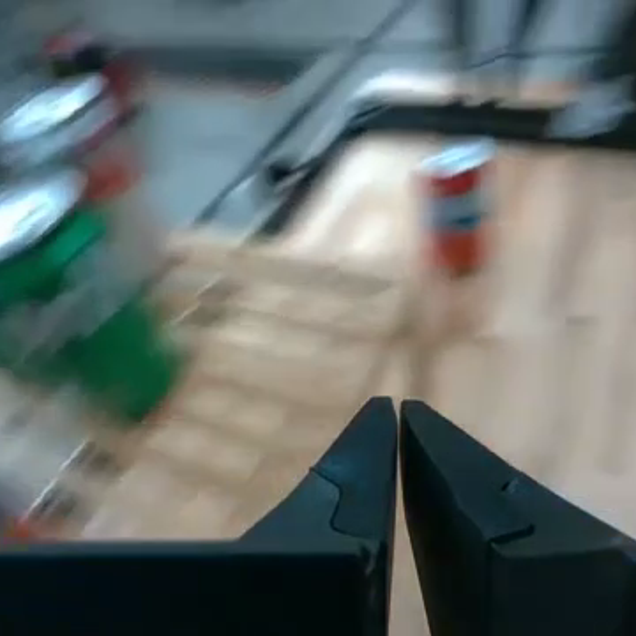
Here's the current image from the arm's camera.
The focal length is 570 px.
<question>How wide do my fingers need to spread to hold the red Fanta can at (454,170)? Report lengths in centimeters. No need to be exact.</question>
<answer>5 cm</answer>
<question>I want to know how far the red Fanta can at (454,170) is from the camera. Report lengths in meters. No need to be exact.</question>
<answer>0.51 m</answer>
